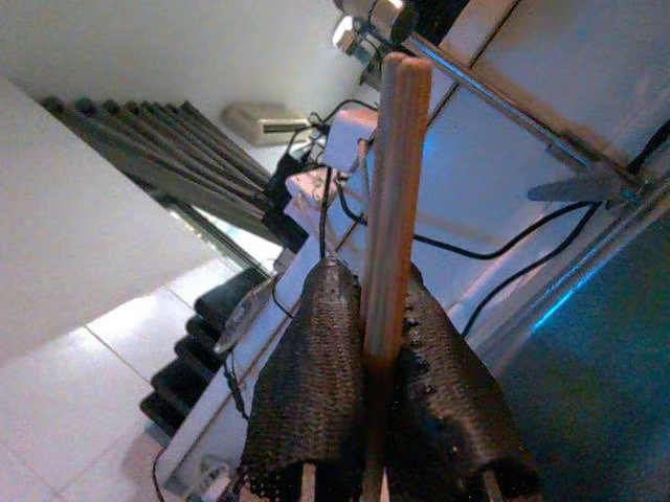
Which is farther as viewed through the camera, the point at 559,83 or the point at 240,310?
the point at 240,310

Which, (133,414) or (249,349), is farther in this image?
(133,414)

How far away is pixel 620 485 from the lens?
364mm

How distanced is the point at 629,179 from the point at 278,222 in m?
0.44

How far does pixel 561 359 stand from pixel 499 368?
0.06m

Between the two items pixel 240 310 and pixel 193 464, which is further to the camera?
pixel 193 464

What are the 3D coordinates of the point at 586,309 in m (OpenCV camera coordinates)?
(0.221, 0.057, 0.366)

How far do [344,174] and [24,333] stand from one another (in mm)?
885

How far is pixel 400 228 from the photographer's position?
0.215ft

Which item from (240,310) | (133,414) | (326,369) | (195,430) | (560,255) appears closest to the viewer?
(326,369)

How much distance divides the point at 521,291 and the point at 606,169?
5.69 inches

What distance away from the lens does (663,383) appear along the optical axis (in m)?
0.35

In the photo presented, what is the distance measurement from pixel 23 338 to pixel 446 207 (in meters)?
0.97

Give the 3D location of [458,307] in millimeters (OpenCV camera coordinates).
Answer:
(148, 76, 505)

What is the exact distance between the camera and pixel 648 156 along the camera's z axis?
0.40 meters

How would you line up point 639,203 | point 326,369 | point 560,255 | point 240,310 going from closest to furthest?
1. point 326,369
2. point 639,203
3. point 560,255
4. point 240,310

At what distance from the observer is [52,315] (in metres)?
1.00

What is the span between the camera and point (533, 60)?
41.4 cm

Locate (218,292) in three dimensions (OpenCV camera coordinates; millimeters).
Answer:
(-211, 86, 751)

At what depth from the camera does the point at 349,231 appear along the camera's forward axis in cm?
53.1

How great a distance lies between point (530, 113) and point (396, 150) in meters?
0.39

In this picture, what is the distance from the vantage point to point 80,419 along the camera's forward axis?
0.87 meters

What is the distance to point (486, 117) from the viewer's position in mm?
425
